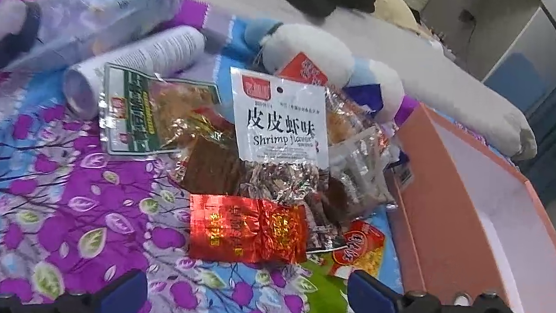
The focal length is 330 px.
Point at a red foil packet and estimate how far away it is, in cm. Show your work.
Pixel: (231, 228)
Edges: (246, 262), (249, 198)
Size in the image = √((249 − 246)² + (262 − 198)²) = 64 px
Physical size ≈ 5.4 cm
Distance = focal length × physical size ÷ size in the image = 330 × 5.4 ÷ 64 = 27.8 cm
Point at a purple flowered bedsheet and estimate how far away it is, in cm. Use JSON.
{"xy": [12, 201], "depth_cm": 21.2}
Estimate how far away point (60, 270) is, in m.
0.208
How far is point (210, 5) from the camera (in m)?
0.475
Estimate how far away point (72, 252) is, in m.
0.217
